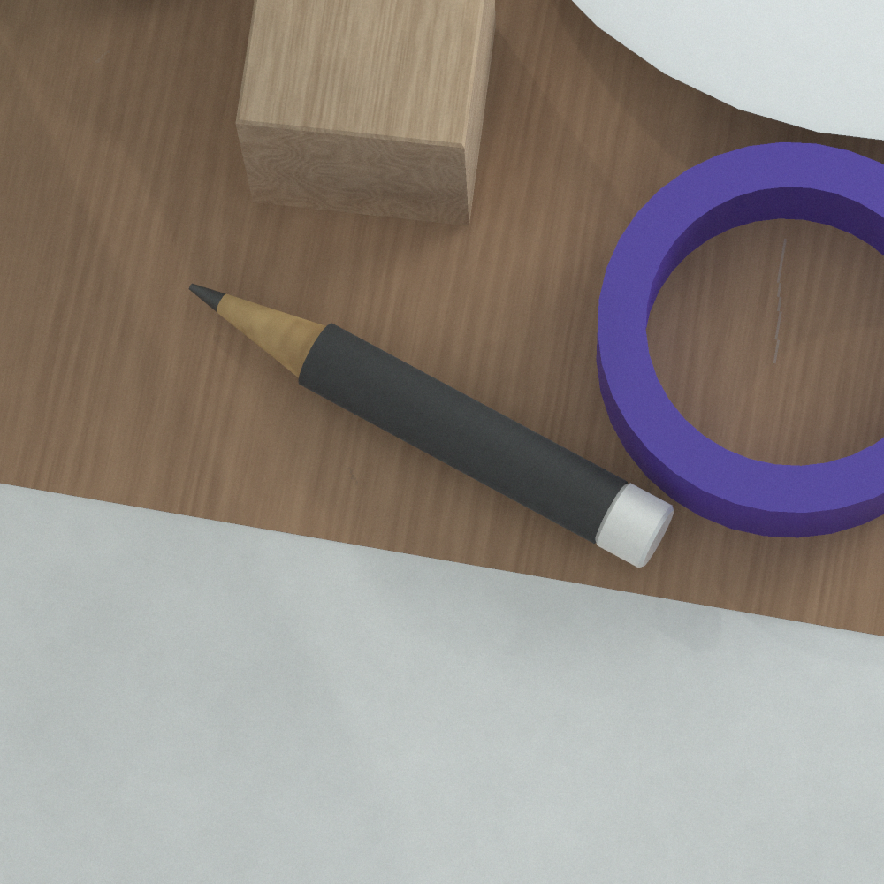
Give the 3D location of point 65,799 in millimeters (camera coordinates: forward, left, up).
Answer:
(941, 97, -92)

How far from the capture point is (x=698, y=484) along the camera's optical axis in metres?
0.935

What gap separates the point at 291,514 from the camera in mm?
961

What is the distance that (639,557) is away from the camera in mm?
941

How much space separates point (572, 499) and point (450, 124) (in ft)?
0.332

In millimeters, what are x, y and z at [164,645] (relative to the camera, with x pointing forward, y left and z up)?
(952, 72, -53)

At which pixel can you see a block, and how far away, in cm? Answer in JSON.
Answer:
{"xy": [366, 105], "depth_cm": 93.1}

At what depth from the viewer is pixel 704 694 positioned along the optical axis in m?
0.944

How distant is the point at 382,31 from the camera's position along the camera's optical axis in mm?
936

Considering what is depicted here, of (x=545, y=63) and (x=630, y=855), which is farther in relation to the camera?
(x=545, y=63)

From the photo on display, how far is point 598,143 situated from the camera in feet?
3.243

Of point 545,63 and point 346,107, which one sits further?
point 545,63

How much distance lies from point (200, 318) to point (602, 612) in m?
0.134

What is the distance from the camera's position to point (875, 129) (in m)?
0.963

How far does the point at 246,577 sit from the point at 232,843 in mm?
70

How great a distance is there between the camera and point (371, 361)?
954 mm
